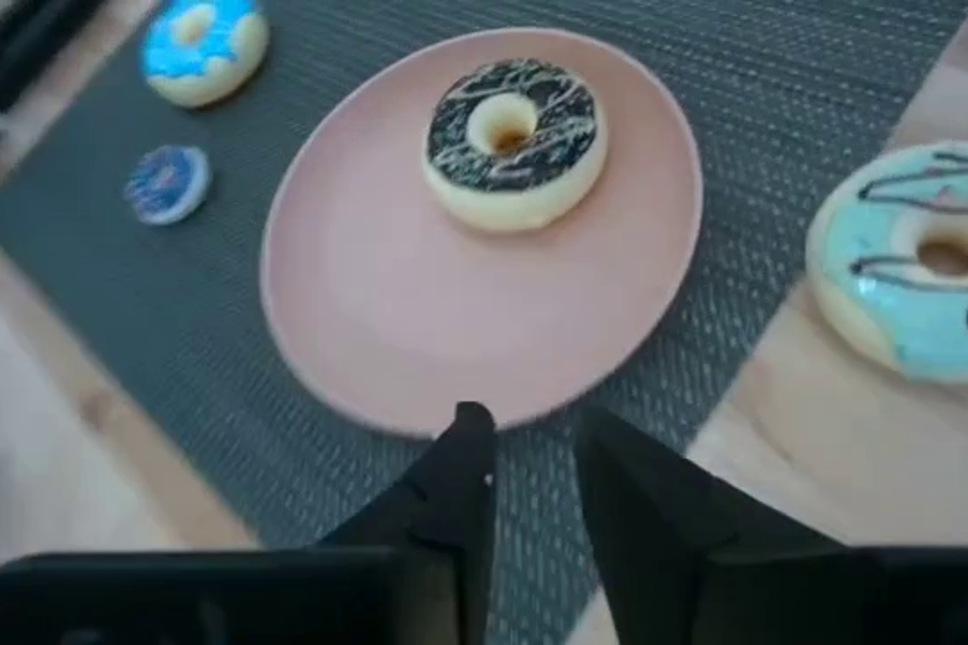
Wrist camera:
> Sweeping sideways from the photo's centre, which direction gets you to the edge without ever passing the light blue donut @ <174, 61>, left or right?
right
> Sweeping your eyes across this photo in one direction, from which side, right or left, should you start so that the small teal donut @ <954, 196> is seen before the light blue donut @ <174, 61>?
right
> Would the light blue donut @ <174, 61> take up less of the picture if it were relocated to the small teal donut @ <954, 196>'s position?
no
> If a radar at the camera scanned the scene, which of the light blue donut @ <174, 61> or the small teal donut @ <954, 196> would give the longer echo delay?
the light blue donut
